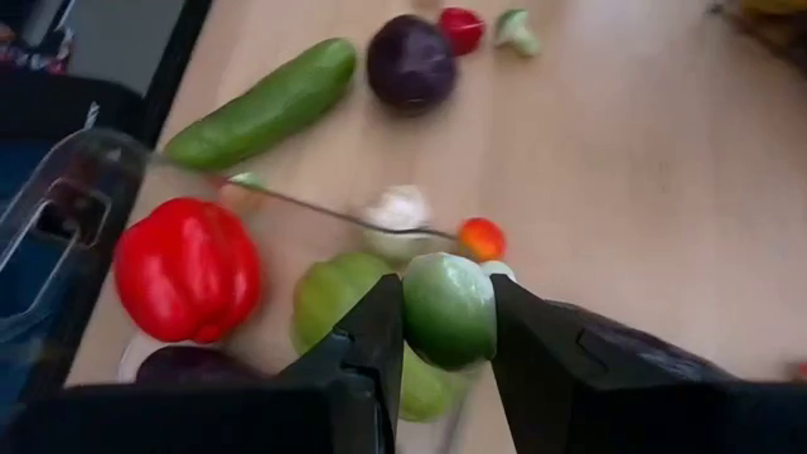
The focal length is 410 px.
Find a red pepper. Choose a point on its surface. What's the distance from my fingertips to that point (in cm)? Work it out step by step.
Where the fingertips would meet: at (441, 296), depth ~ 10.9 cm
Red pepper: at (189, 273), depth ~ 23.1 cm
Ahead = object depth - fingertip depth = 23.1 - 10.9 = 12.2 cm
Right of the fingertips ~ -12.9 cm
Down from the fingertips ~ 0.8 cm
Straight-line distance = sqrt(ahead**2 + right**2 + down**2) = sqrt(12.2**2 + (-12.9)**2 + 0.8**2) = 17.8 cm
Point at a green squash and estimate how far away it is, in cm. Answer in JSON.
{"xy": [336, 296], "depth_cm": 21.4}
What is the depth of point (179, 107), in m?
0.37
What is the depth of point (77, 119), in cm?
38.3
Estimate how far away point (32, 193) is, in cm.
28.7
